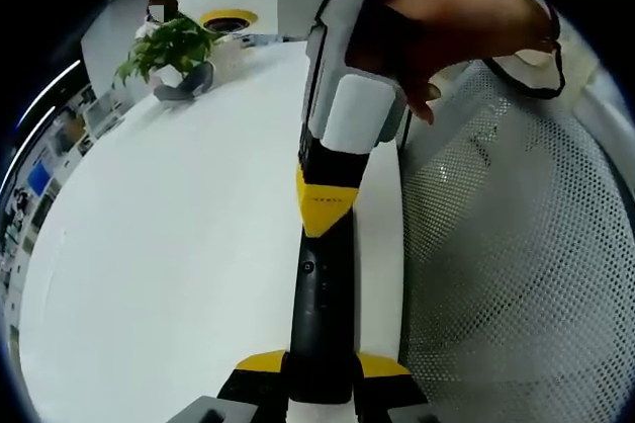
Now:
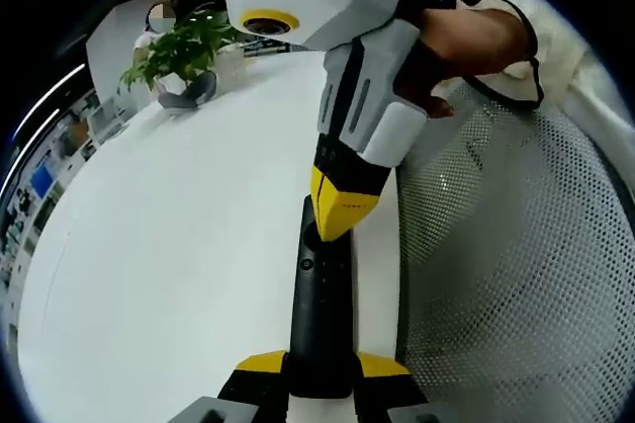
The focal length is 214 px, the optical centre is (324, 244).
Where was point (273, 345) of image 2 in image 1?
[273, 345]
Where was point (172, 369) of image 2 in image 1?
[172, 371]
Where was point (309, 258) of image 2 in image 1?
[311, 261]
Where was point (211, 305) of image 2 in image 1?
[210, 305]
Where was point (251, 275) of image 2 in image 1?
[249, 275]
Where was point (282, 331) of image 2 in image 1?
[281, 329]
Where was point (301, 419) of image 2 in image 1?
[302, 420]
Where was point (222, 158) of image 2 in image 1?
[219, 151]
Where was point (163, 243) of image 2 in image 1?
[159, 241]
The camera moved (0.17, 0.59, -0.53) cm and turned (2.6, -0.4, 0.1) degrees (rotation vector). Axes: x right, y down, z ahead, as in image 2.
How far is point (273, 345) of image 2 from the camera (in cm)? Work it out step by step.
Match in image 1: (273, 345)
Lens distortion: too large to triangulate
Estimated depth ≈ 12.9 cm
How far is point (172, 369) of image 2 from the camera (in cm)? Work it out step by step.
Match in image 1: (172, 371)
Lens distortion: too large to triangulate
Estimated depth ≈ 11.3 cm
